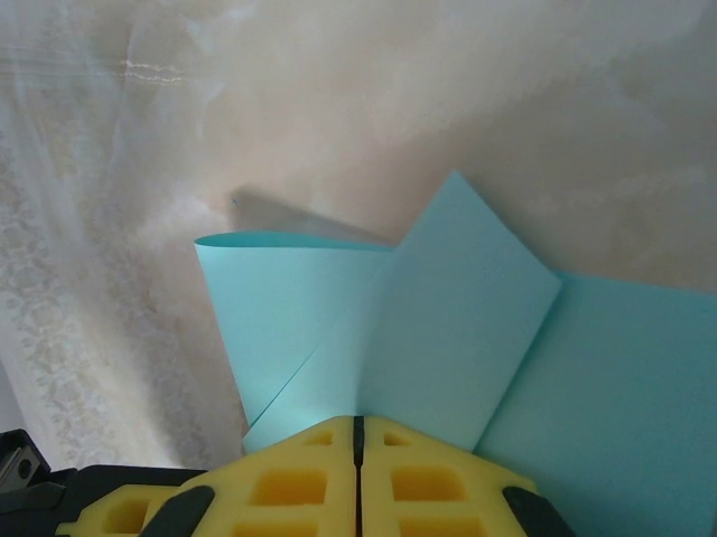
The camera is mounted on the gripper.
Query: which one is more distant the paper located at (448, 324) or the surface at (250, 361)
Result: the surface at (250, 361)
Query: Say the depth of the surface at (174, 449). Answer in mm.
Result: 188 mm
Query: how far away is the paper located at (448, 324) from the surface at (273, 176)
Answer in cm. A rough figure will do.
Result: 5 cm
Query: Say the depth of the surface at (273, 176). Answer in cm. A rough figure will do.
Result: 9 cm
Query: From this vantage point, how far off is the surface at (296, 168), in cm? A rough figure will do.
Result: 9 cm
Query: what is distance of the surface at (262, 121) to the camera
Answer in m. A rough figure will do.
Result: 0.09 m
